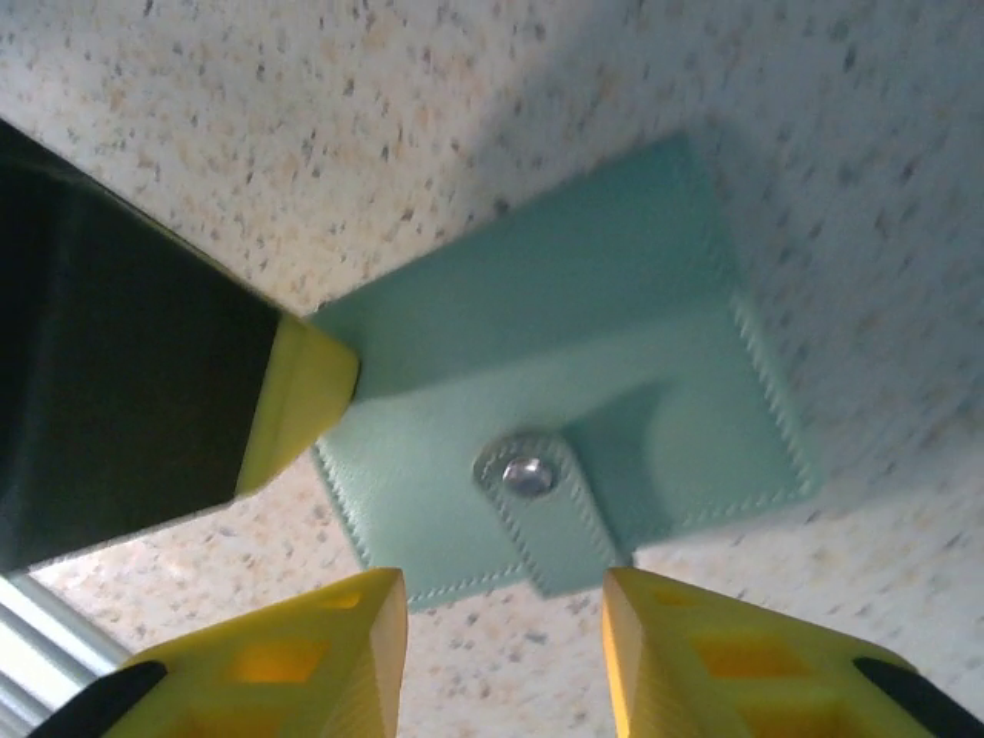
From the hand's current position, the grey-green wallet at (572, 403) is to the right.
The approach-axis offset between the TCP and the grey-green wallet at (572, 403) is 3.9 centimeters.
